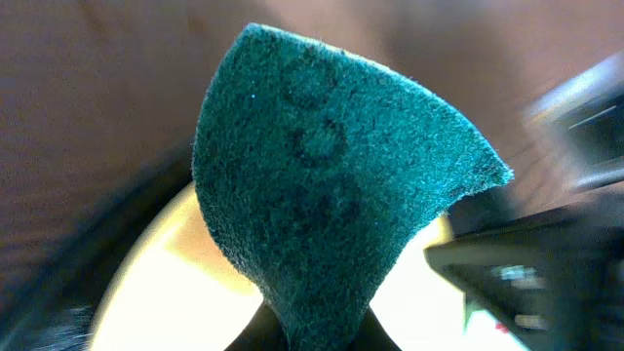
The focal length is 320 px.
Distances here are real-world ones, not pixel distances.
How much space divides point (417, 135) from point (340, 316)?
0.041 metres

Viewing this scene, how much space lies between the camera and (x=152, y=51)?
0.137 meters

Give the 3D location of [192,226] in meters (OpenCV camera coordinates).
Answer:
(-0.050, 0.021, 0.130)

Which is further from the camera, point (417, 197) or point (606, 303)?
point (606, 303)

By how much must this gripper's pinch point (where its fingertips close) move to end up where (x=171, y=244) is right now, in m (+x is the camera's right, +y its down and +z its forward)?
(-0.056, -0.007, 0.030)

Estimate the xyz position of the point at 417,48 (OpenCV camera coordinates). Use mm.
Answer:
(77, -95, 235)

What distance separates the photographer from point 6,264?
0.108 m

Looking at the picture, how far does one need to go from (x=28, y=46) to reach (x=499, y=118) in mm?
331

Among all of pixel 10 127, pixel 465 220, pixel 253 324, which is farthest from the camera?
pixel 465 220

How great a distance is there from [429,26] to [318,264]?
24.2cm

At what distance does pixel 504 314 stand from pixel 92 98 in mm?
211

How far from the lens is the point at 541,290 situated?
13.4 cm

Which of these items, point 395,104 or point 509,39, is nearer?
point 395,104

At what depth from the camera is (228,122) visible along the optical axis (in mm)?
69

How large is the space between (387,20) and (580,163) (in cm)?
15.3

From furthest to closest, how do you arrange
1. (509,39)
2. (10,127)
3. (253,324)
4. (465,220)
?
(509,39) → (465,220) → (10,127) → (253,324)

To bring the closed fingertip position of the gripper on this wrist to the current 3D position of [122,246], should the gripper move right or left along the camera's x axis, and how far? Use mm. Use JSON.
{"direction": "left", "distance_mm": 76}

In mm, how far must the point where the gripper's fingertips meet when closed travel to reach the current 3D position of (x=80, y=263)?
91

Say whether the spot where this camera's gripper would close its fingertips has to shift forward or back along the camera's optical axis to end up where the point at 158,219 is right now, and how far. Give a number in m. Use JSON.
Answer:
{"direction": "forward", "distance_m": 0.038}

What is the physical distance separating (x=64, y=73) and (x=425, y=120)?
0.133 m

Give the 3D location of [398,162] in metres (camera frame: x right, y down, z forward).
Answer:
(0.017, -0.003, 0.065)

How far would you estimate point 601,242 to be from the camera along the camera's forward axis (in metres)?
0.126

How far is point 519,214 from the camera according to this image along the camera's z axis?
30.2 centimetres

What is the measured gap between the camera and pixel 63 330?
11.5cm

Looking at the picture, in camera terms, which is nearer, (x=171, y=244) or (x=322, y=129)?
(x=322, y=129)

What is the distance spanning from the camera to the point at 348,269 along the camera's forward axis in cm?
6.5

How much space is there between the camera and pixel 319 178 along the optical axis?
6.5 centimetres
